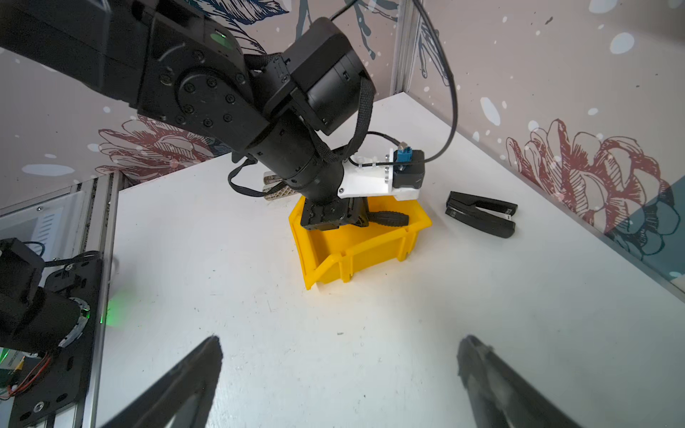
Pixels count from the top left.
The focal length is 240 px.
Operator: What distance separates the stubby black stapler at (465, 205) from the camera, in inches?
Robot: 15.5 in.
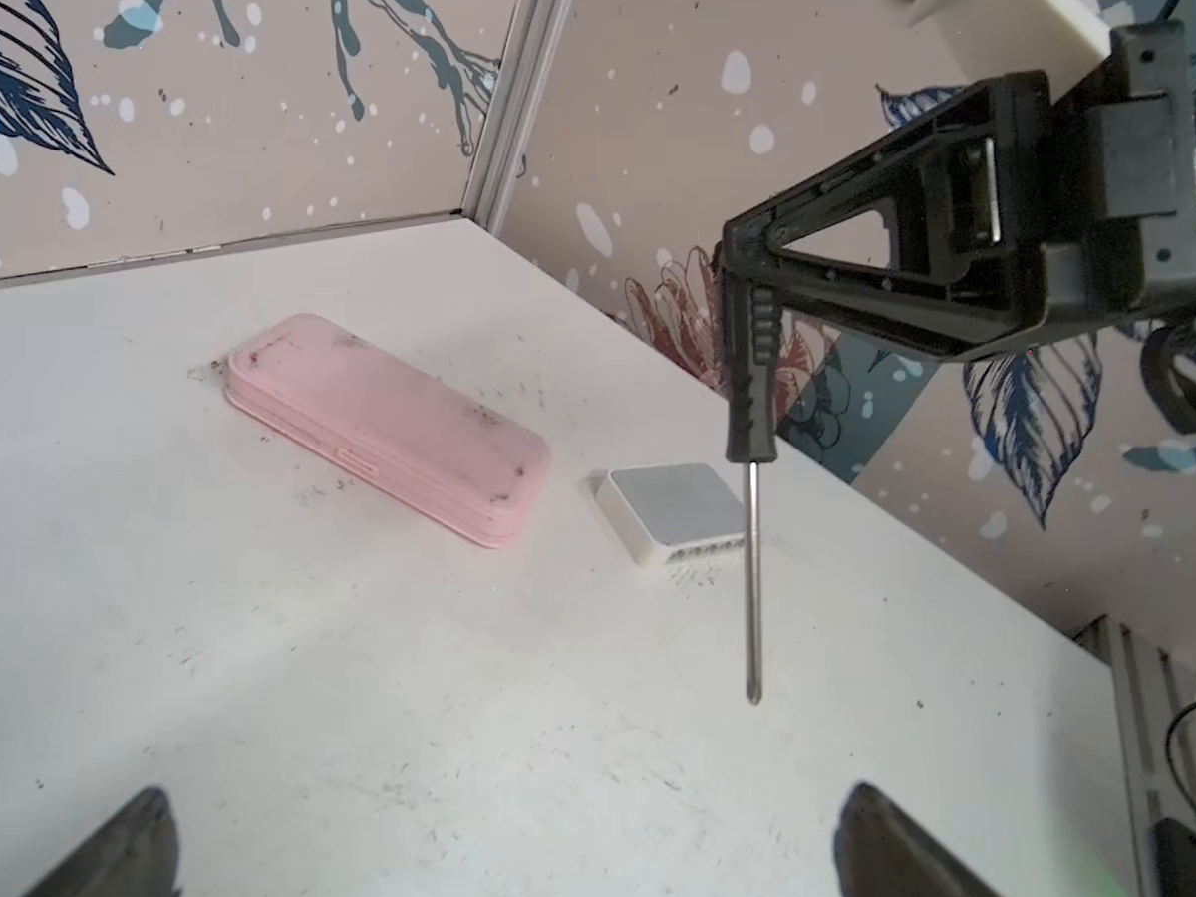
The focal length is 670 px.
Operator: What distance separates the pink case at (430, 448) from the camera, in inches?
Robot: 15.9 in.
